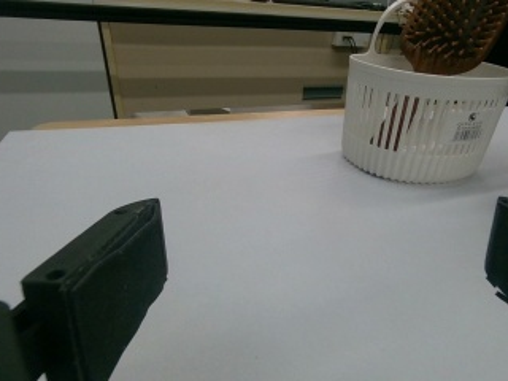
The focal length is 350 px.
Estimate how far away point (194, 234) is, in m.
0.240
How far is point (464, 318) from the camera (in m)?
0.188
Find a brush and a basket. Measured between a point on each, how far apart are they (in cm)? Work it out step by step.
Brush: at (454, 37), depth ≈ 31.1 cm
Basket: at (427, 119), depth ≈ 29.1 cm
Gap across the image ≈ 8.6 cm
Depth gap = 31.1 − 29.1 = 2.0 cm
Total distance = √(gap across the image² + depth gap²) = √(8.6² + 2.0²) = 8.8 cm
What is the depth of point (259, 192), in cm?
29.6
